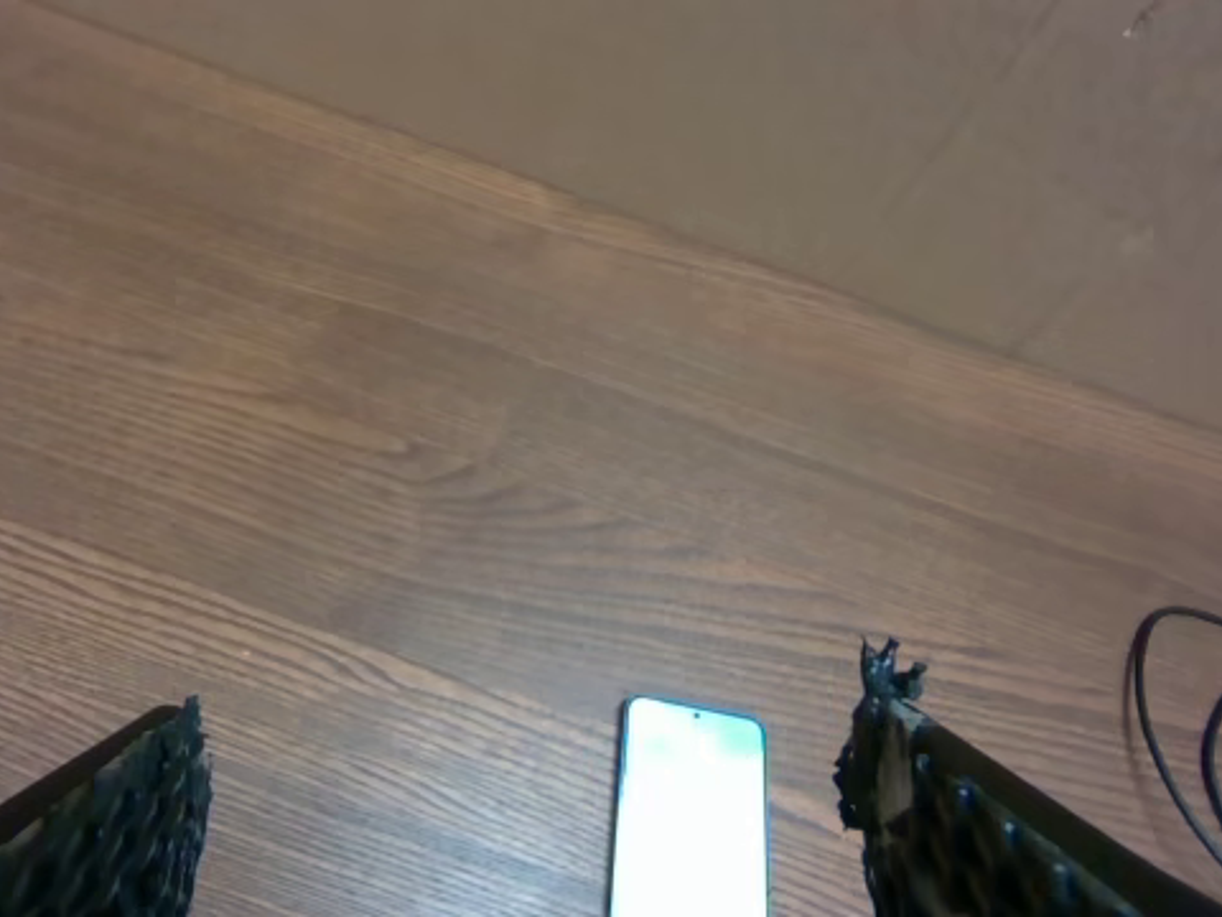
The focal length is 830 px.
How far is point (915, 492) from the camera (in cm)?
53.9
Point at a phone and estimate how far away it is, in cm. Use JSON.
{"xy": [691, 798], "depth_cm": 40.1}
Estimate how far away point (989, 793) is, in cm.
7.5
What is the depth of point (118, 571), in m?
0.408
